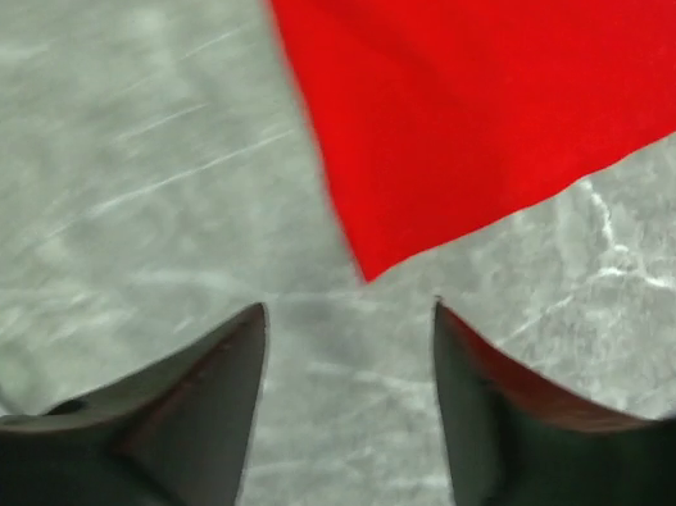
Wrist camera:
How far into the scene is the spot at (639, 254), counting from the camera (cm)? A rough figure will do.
29 centimetres.
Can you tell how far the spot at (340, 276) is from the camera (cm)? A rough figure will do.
25 centimetres.
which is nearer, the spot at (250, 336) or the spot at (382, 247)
The spot at (250, 336).
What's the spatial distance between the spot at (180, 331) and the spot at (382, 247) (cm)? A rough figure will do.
11 centimetres.
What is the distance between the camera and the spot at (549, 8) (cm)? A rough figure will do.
21 centimetres.
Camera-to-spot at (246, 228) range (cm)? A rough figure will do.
23 centimetres.
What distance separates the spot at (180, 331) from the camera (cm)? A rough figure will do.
25 centimetres.
